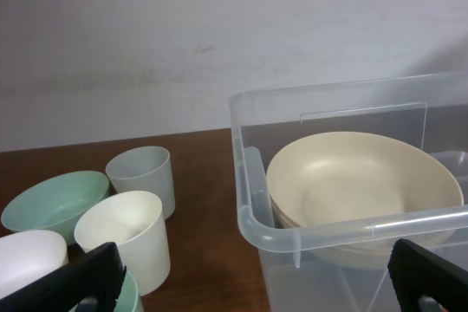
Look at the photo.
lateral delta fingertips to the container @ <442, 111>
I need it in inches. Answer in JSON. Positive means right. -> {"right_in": 10.8}
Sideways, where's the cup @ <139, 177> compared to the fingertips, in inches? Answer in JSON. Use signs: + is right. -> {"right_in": -5.3}
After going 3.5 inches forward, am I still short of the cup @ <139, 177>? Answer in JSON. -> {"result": true}
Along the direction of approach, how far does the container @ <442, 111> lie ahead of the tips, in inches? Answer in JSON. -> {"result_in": 13.3}
